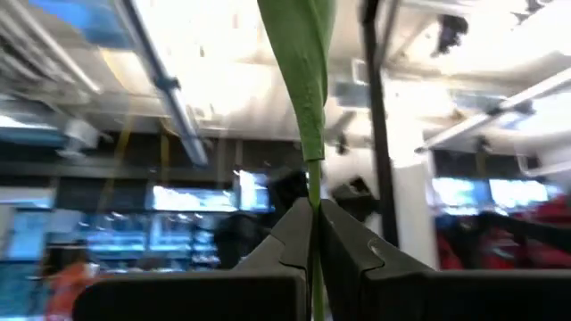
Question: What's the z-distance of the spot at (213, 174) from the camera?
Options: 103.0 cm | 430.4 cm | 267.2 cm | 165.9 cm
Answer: 430.4 cm

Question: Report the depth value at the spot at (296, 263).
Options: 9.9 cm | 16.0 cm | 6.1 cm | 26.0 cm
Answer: 6.1 cm

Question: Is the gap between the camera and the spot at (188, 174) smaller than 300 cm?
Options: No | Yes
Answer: No

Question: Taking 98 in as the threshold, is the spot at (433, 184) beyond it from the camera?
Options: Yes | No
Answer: Yes

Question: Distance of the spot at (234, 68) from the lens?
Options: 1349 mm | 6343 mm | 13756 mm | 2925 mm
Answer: 2925 mm

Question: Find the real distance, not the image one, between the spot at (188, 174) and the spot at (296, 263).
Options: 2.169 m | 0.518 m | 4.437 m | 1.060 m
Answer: 4.437 m

